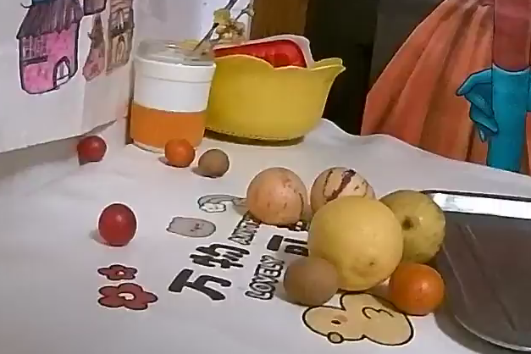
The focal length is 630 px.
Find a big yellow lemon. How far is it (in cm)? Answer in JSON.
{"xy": [354, 241], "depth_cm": 34.6}
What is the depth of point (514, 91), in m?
1.00
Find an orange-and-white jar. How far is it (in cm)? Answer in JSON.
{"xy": [171, 104], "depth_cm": 62.0}
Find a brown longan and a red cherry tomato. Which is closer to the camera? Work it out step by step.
Brown longan: pixel (311, 281), depth ≈ 33.8 cm
Red cherry tomato: pixel (116, 224), depth ≈ 38.6 cm
Compare the depths: 33.8 < 38.6
Closer to the camera: brown longan
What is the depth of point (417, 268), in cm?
34.8
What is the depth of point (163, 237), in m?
0.42
